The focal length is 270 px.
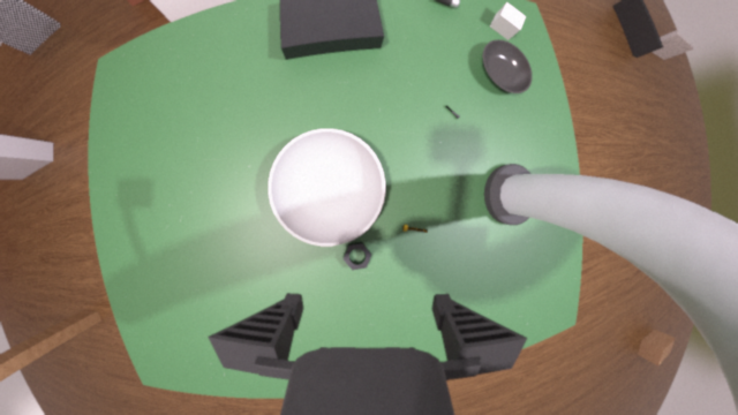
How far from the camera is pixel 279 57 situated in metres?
0.33

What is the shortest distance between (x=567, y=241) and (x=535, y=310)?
0.13 meters

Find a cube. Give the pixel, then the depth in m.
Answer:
(507, 21), 0.323 m

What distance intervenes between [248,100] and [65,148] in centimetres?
174.9

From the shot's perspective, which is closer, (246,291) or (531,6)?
(246,291)

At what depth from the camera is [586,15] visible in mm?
1140

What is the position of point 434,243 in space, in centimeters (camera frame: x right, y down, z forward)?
(8.9, 5.0, 36.4)

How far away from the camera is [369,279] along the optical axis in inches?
14.10

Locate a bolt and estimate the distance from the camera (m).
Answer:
(413, 228), 0.353 m

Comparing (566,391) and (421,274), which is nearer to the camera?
(421,274)

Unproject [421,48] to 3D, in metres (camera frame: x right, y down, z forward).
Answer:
(0.077, -0.233, 0.349)

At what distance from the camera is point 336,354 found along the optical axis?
3.48 inches

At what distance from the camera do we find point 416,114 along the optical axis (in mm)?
353

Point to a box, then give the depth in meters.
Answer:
[329, 27], 0.300 meters

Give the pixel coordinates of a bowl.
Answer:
(326,187)

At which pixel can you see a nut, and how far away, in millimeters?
(360, 263), 344 millimeters

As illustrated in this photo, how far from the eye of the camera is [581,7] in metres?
1.14

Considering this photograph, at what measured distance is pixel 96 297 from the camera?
3.063 ft

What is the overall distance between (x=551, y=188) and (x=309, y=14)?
0.36 m

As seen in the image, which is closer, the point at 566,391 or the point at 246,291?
the point at 246,291

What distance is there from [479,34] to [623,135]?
1.73 m

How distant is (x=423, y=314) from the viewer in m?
0.37
